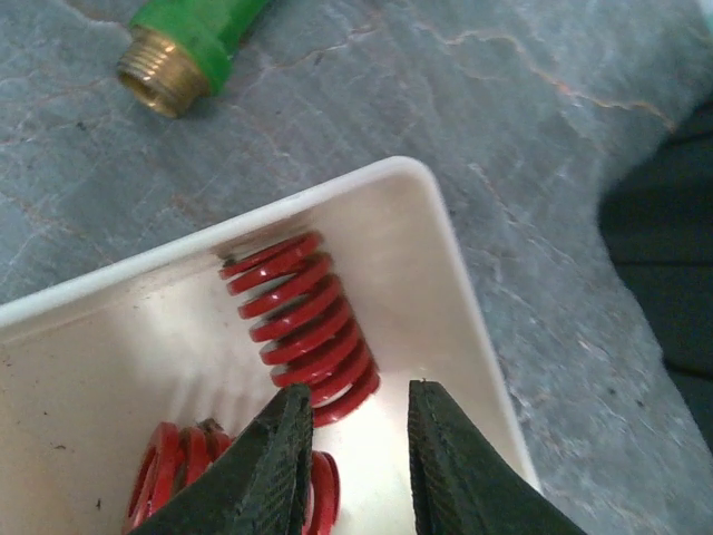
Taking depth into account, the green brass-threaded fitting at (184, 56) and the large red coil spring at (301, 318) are 0.08 m apart.
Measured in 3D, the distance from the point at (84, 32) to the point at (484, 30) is 0.15 m.
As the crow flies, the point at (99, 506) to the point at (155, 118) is 0.11 m.
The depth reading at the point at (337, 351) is 0.11 m.
